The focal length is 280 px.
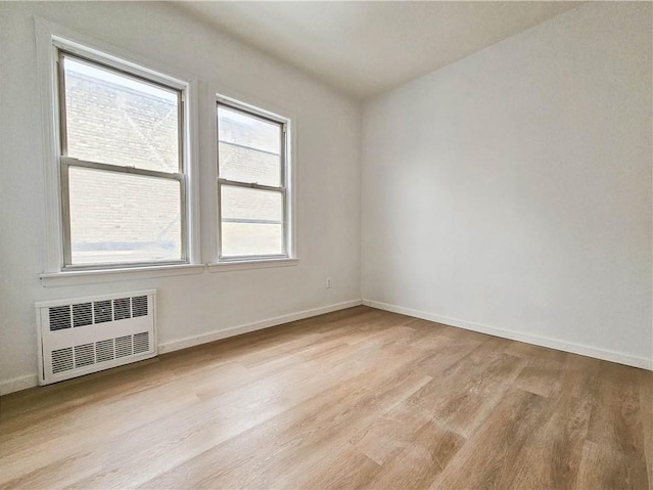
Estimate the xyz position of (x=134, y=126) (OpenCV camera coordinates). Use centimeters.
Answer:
(-154, -95, 224)

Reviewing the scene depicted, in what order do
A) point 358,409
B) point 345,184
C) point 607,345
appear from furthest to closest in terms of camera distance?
point 345,184
point 607,345
point 358,409

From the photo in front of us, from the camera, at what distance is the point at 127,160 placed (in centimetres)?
221

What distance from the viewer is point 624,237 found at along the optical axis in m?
2.20

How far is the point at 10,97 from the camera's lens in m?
1.74

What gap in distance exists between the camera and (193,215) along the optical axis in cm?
250

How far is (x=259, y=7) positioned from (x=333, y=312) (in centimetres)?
325

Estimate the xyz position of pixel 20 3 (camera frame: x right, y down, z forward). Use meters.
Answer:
(-1.92, -1.52, 1.76)

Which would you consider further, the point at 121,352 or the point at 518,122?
the point at 518,122

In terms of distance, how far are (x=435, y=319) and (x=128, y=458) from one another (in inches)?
118

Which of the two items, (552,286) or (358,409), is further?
(552,286)

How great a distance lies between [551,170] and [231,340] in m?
3.32

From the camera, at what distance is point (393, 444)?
4.41 feet

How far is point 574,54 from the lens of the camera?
2.36 meters

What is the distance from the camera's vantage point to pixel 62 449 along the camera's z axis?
1302 mm

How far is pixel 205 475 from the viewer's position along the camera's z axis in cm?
116

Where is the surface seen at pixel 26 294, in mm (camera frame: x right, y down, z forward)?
(-1943, 317, 1805)

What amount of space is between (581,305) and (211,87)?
3797 millimetres

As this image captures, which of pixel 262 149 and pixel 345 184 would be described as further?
pixel 345 184

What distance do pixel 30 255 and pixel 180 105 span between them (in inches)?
62.7

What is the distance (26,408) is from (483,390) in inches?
109

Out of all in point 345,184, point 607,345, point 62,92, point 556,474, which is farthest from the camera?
point 345,184

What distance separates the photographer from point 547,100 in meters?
2.51
